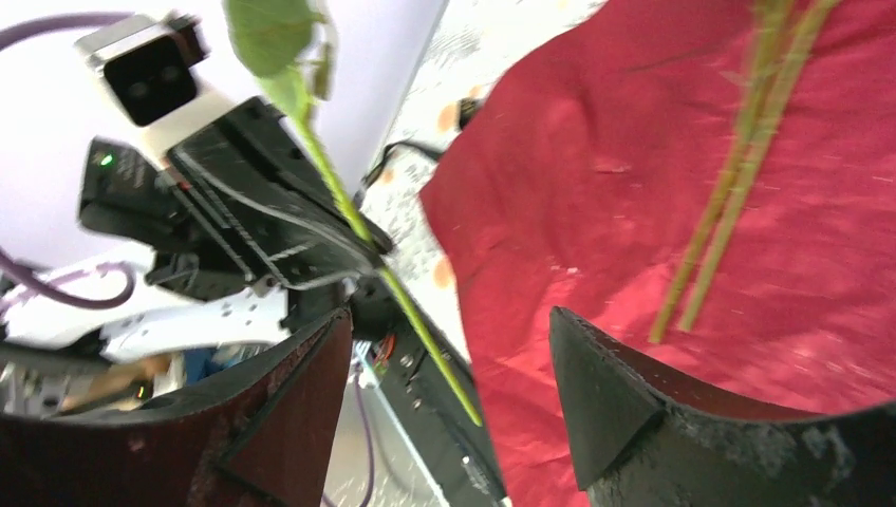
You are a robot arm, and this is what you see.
Operator: How much space is there between your fingertips and the stem at column 686, row 322 in metres? Round it. Return JSON.
Robot: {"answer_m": 0.27}
